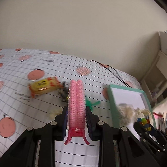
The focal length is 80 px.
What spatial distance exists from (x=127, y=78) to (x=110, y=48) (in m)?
0.19

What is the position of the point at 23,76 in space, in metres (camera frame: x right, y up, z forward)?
(-0.220, 0.032, 0.231)

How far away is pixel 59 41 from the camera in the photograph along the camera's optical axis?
1.287 ft

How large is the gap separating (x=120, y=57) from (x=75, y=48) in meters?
0.27

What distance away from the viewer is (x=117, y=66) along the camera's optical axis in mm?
463

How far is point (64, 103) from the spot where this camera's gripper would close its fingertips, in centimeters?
8.9

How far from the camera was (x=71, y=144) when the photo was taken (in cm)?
13.6

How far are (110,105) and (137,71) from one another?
40.0 centimetres

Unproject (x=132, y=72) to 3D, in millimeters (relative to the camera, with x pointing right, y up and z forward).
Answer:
(345, 82, 472)

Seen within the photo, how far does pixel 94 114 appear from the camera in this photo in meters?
0.21

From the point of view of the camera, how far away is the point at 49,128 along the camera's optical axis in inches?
2.40

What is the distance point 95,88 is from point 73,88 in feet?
0.53

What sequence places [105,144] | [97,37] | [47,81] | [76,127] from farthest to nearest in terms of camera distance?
[97,37] > [47,81] > [76,127] > [105,144]

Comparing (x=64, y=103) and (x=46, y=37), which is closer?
(x=64, y=103)

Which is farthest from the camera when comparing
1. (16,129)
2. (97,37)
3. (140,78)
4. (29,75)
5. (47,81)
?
(140,78)

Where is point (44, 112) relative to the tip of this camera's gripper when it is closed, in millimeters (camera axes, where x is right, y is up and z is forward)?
(-85, -29, 44)

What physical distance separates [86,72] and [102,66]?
0.404 ft

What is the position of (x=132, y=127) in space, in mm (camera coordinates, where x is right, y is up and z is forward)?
(168, -140, 195)

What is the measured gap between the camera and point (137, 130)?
125 mm

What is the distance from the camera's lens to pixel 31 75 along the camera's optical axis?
244mm

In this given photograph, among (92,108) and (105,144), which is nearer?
(105,144)

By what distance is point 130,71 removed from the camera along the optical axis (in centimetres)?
47.0

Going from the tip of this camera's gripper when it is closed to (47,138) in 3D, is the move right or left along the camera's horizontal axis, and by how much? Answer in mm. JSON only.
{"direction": "left", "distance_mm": 17}

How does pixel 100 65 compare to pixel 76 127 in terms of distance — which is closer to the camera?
pixel 76 127

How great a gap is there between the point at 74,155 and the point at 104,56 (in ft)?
1.54

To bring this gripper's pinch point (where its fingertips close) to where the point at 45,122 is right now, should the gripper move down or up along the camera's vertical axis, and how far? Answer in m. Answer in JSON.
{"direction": "down", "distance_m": 0.049}

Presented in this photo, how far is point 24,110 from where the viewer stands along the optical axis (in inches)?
6.08
